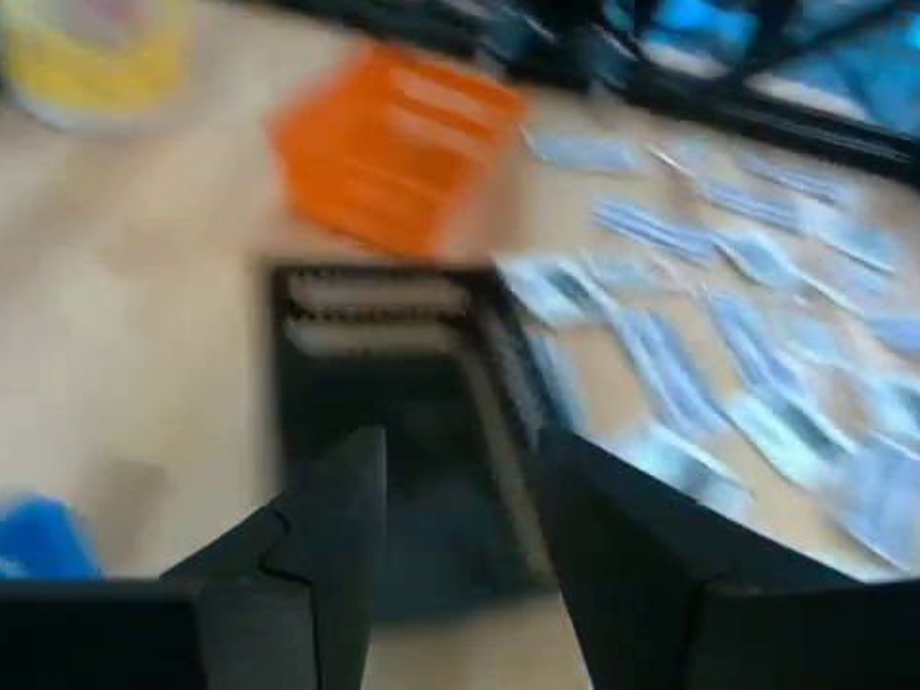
Taken left-right from the claw, the white packet at (756, 252) is located 9 inches right.
The approach-axis offset between the TCP and the white packet at (756, 252) is 14 inches.
The distance separating the black basket at (401, 355) from the fingertips is 8 inches.
